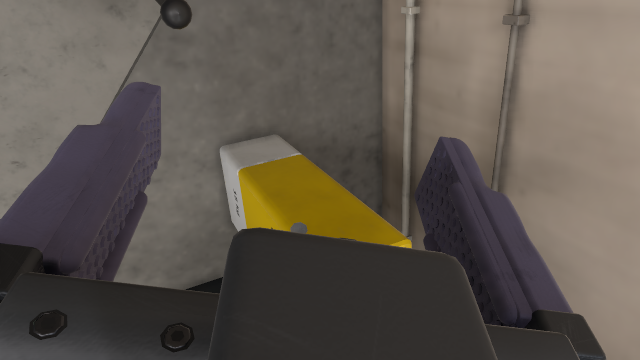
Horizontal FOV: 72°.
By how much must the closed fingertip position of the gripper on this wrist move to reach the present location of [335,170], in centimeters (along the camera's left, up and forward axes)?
(-6.3, 2.2, 144.0)

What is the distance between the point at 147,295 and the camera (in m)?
0.070

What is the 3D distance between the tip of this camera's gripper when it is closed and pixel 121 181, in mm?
67

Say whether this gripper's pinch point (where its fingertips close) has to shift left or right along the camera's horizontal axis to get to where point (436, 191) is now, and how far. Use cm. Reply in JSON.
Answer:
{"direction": "right", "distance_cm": 4.7}

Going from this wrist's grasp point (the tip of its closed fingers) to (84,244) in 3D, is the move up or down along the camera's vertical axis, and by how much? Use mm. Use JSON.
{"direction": "down", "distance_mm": 25}

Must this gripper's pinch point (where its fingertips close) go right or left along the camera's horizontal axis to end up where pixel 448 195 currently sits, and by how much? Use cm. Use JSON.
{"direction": "right", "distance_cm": 4.8}

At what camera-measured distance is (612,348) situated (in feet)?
3.205

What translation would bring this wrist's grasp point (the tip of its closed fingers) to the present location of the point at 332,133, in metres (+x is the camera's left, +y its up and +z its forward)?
(-0.050, 0.149, 1.376)

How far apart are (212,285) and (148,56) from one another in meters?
0.767

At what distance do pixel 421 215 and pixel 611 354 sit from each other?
1.090m

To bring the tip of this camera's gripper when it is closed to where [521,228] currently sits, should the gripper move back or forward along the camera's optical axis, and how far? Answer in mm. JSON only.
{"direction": "back", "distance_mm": 35}

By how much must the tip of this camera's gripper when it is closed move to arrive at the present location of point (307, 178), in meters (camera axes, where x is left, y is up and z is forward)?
(0.024, -0.009, 0.963)

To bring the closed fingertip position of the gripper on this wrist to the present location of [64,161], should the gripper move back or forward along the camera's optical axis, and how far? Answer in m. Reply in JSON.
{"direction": "back", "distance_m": 0.054}

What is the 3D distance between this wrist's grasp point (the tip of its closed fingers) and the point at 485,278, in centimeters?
7.8

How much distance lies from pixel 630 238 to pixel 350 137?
0.900 metres

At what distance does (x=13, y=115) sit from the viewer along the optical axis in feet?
3.610

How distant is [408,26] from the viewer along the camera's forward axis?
1296mm

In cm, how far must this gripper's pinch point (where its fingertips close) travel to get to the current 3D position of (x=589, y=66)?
91.5

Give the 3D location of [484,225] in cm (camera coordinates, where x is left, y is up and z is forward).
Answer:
(-4.5, -1.2, 12.0)

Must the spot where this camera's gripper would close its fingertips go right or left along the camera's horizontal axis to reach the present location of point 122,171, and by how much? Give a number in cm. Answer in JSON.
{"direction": "left", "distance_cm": 4.1}
